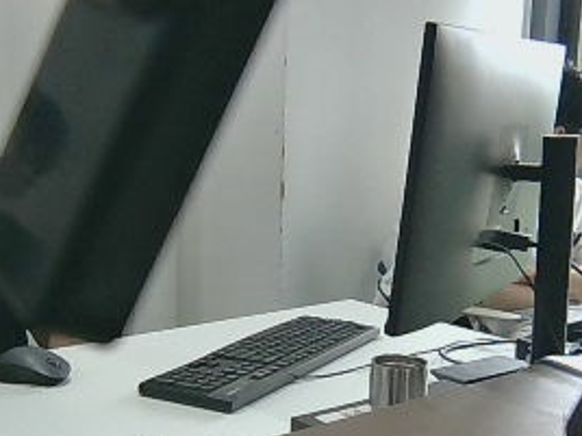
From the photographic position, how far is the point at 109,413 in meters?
1.174

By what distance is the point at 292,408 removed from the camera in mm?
1212

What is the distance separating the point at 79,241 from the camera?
0.158 m

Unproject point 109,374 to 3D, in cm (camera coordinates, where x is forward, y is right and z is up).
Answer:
(134.1, -24.4, -21.0)

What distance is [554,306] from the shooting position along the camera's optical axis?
47.18 inches

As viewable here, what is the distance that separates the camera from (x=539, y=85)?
1.314 metres

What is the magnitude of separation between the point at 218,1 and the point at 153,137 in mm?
22

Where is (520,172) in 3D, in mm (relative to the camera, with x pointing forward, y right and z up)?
(1242, 277, 54)

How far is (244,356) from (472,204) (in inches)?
15.96

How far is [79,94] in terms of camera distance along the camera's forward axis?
15.9 cm

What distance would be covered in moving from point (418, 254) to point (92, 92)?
2.925 feet

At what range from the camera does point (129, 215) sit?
0.521 ft

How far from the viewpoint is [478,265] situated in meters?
1.198

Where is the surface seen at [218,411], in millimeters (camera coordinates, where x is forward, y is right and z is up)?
(1193, -87, -231)

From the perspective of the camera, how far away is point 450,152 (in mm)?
1060
